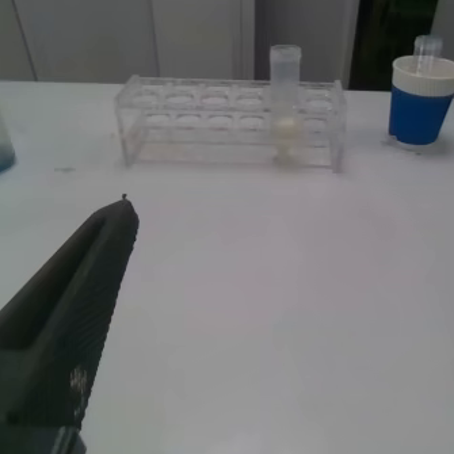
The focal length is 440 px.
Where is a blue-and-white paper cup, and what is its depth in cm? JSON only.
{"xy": [423, 94], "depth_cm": 47.8}
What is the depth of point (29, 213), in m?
0.416
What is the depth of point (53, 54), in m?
1.346
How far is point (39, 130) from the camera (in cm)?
54.7
